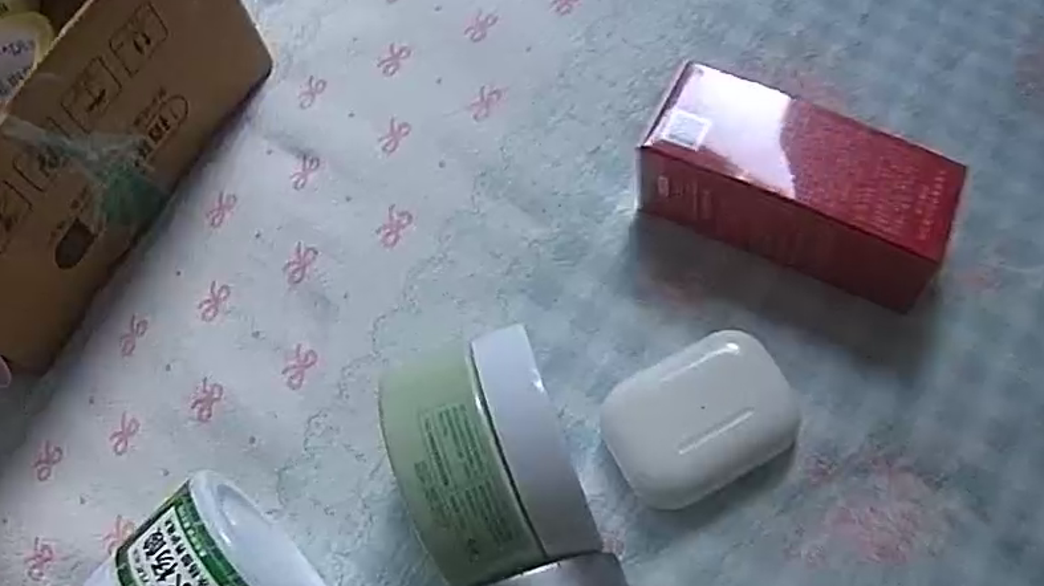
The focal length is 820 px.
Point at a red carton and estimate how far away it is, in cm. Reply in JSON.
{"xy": [799, 182], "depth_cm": 24.7}
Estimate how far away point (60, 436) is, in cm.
25.4
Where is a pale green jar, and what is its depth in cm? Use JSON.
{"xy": [487, 454], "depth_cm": 19.5}
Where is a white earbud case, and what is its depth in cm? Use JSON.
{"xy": [699, 420], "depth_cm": 24.4}
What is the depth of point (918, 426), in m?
0.260
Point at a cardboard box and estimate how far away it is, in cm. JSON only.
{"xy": [102, 142], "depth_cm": 23.9}
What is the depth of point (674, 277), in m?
0.279
